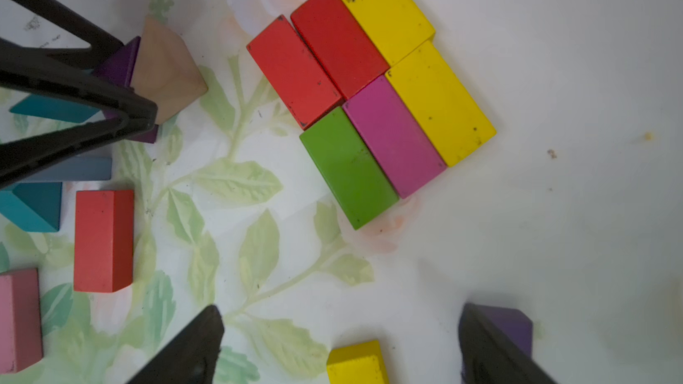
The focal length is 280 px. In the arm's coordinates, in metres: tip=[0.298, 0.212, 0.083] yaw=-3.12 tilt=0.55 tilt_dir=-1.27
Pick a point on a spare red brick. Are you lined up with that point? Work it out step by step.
Spare red brick: pixel (103, 240)
Going straight down, the gripper lands at: (360, 255)
Error right in the picture ≈ -0.162 m
Error up in the picture ≈ 0.004 m
Picture right, in the arm's axes = (cos(yaw), sin(yaw)) = (cos(-3.12), sin(-3.12)) = (-1.000, -0.022)
Picture up, in the arm's axes = (-sin(yaw), cos(yaw)) = (0.022, -1.000)
Move = error right × picture right + error up × picture up = -0.162 × (-1.000, -0.022) + 0.004 × (0.022, -1.000) = (0.162, 0.000) m
Goal = tip + move = (0.298, 0.212) + (0.162, 0.000) = (0.460, 0.212) m
Distance to move = √(0.162² + 0.000²) = 0.162 m
Lined up (within 0.02 m)? 0.162 ≥ 0.02, so no
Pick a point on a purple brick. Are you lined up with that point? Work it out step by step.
Purple brick: pixel (508, 323)
Going straight down, the gripper lands at: (360, 255)
Error right in the picture ≈ 0.077 m
Error up in the picture ≈ -0.024 m
Picture right, in the arm's axes = (cos(yaw), sin(yaw)) = (cos(-3.12), sin(-3.12)) = (-1.000, -0.022)
Picture up, in the arm's axes = (-sin(yaw), cos(yaw)) = (0.022, -1.000)
Move = error right × picture right + error up × picture up = 0.077 × (-1.000, -0.022) + (-0.024) × (0.022, -1.000) = (-0.078, 0.022) m
Goal = tip + move = (0.298, 0.212) + (-0.078, 0.022) = (0.220, 0.234) m
Distance to move = √((-0.078)² + 0.022²) = 0.081 m
Lined up (within 0.02 m)? 0.081 ≥ 0.02, so no
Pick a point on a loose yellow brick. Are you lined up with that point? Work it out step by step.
Loose yellow brick: pixel (357, 366)
Going straight down, the gripper lands at: (360, 255)
Error right in the picture ≈ 0.000 m
Error up in the picture ≈ -0.051 m
Picture right, in the arm's axes = (cos(yaw), sin(yaw)) = (cos(-3.12), sin(-3.12)) = (-1.000, -0.022)
Picture up, in the arm's axes = (-sin(yaw), cos(yaw)) = (0.022, -1.000)
Move = error right × picture right + error up × picture up = 0.000 × (-1.000, -0.022) + (-0.051) × (0.022, -1.000) = (-0.001, 0.051) m
Goal = tip + move = (0.298, 0.212) + (-0.001, 0.051) = (0.297, 0.263) m
Distance to move = √((-0.001)² + 0.051²) = 0.051 m
Lined up (within 0.02 m)? 0.051 ≥ 0.02, so no
